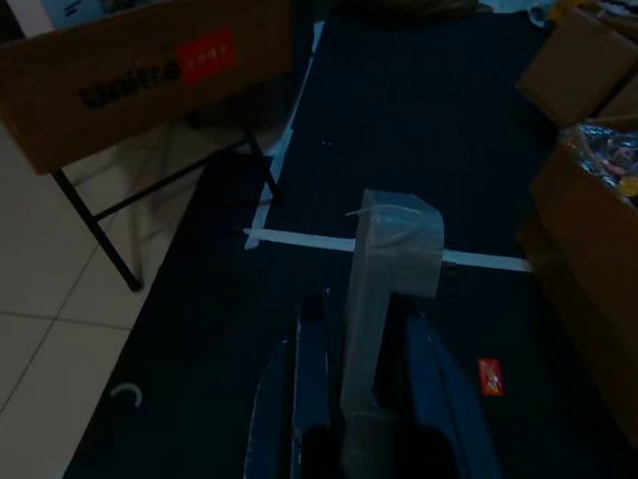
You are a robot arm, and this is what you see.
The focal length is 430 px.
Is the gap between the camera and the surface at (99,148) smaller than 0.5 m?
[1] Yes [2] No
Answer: [2] No
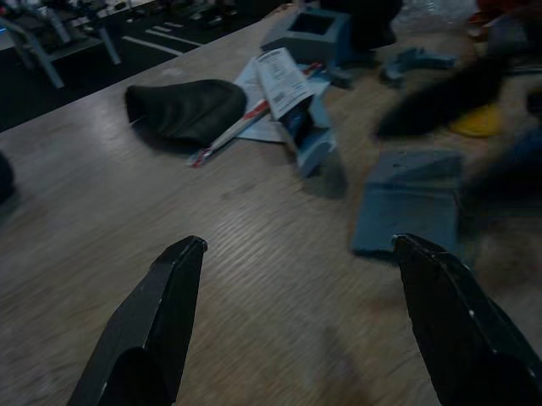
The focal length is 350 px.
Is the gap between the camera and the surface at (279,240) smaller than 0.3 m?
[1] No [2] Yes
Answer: [2] Yes
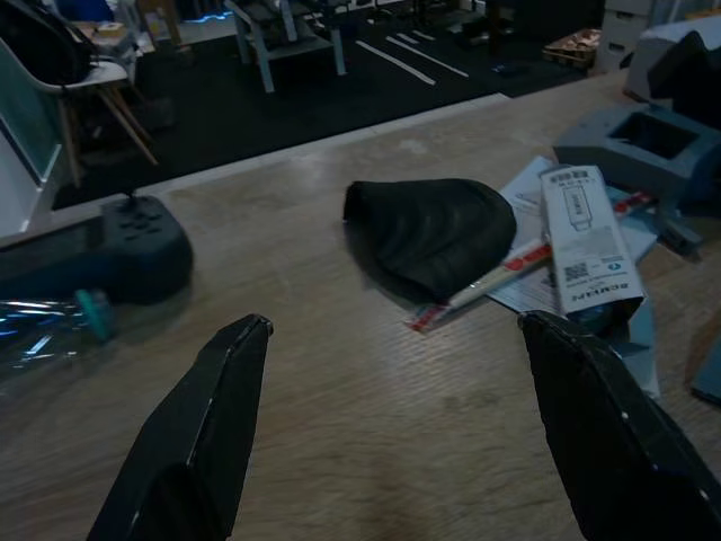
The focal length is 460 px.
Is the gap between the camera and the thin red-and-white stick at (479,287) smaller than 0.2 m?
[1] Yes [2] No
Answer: [2] No
